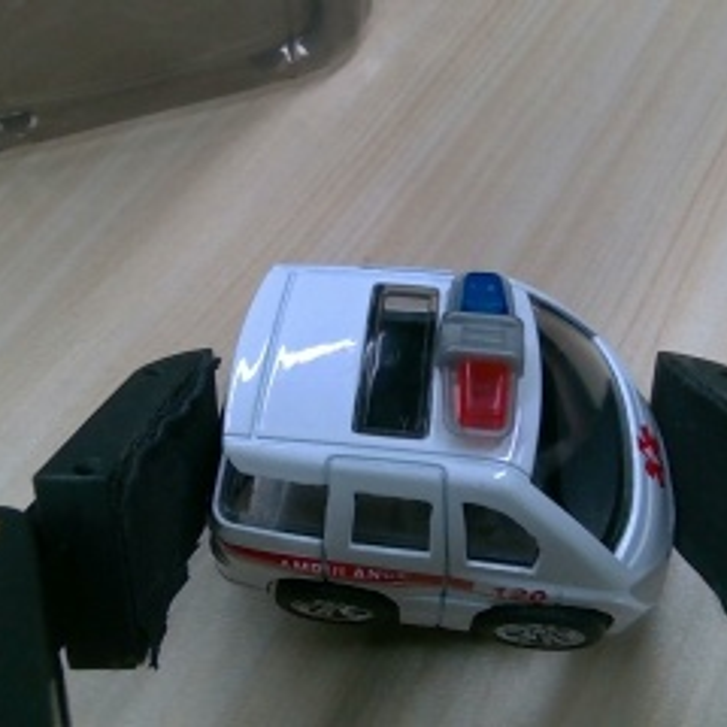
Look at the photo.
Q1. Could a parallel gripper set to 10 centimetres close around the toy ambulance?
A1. yes

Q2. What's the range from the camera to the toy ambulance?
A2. Somewhere near 7.5 centimetres.

